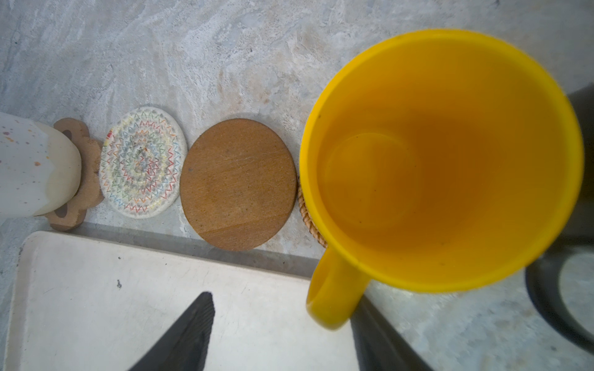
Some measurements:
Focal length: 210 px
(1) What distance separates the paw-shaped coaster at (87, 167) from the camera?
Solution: It's about 8.9 inches away.
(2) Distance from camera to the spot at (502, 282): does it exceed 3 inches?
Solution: yes
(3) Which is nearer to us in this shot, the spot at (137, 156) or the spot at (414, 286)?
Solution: The spot at (414, 286), it seems.
